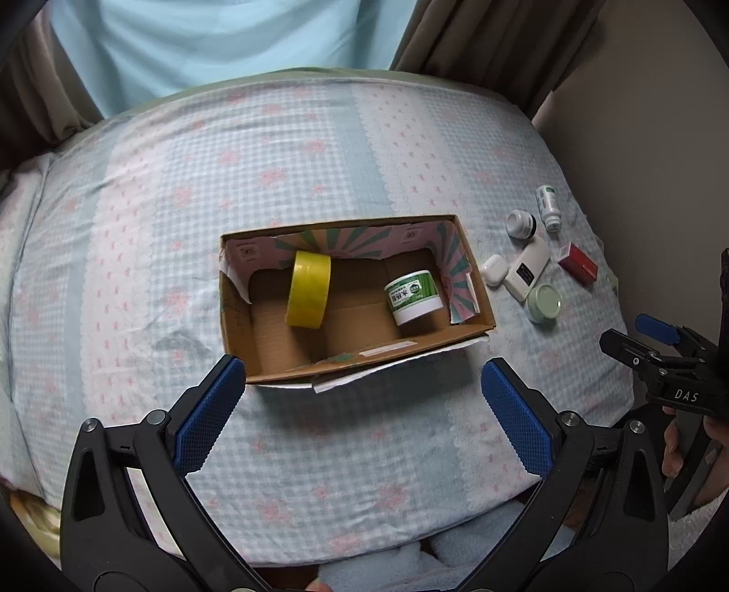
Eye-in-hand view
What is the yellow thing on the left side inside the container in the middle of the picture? It looks like a roll of yellow tape standing on its edge.
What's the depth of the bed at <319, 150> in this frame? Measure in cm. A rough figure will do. Somewhere near 44 cm.
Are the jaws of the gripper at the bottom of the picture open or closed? Wide open
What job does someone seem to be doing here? They seem to be moving small items into or out of a cardboard box on a bed.
